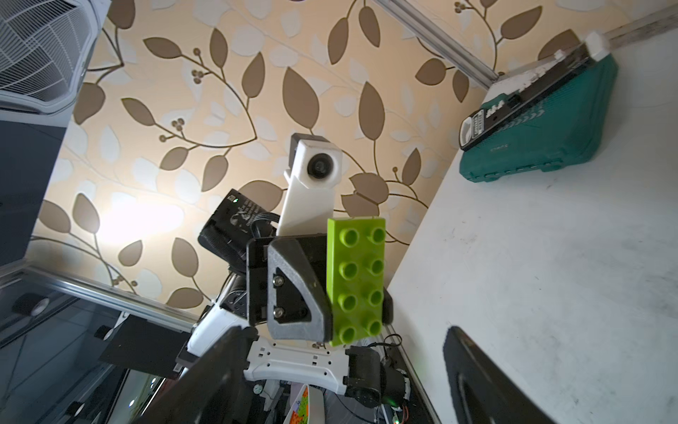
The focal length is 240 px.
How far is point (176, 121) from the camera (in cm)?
64.8
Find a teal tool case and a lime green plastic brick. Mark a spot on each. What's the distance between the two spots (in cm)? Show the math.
Teal tool case: at (549, 139), depth ≈ 39.3 cm
Lime green plastic brick: at (356, 236), depth ≈ 12.6 cm
Offset in the image plane ≈ 35.4 cm
Depth offset = 39.3 - 12.6 = 26.7 cm
Total distance = sqrt(offset in the image plane^2 + depth offset^2) = sqrt(35.4^2 + 26.7^2) = 44.3 cm
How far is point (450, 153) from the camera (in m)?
0.788
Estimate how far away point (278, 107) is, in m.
0.679
